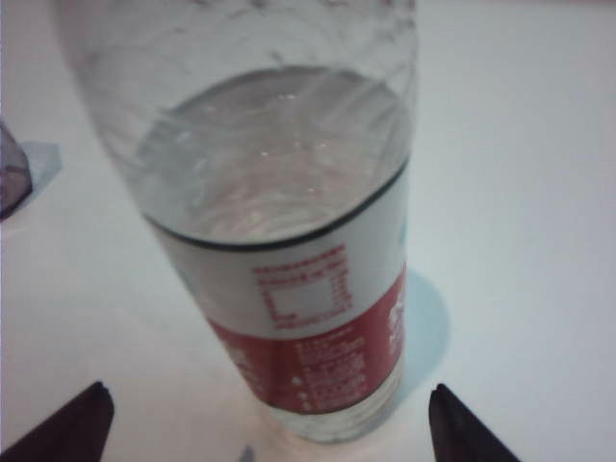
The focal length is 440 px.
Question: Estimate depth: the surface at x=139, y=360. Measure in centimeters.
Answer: 21.0

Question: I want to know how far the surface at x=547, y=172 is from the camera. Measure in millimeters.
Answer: 253

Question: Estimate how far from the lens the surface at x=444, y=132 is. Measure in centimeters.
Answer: 29.0

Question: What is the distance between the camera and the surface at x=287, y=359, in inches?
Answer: 4.5

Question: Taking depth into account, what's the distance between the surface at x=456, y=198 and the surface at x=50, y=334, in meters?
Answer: 0.230

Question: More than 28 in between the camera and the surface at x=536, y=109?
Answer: No.

